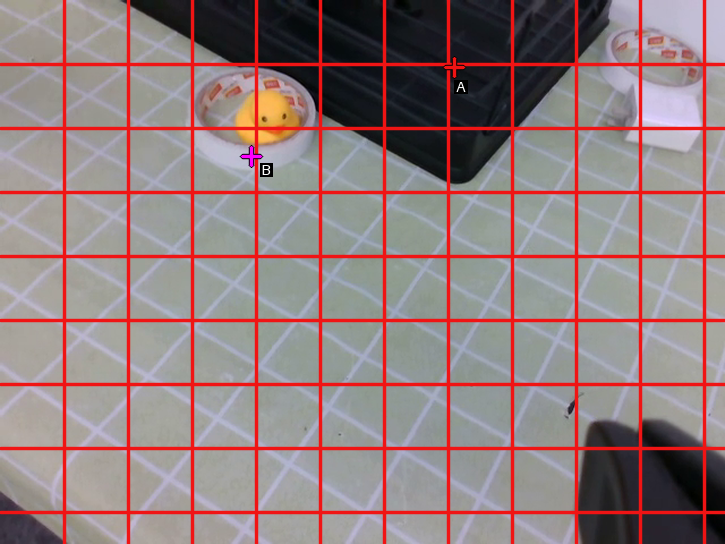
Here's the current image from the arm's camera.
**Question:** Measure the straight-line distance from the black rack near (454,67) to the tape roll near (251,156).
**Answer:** 20.0 centimeters

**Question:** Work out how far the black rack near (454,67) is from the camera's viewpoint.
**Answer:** 58.0 centimeters

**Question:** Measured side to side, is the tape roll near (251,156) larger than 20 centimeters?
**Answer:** no

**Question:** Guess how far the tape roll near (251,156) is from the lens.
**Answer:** 49.5 centimeters

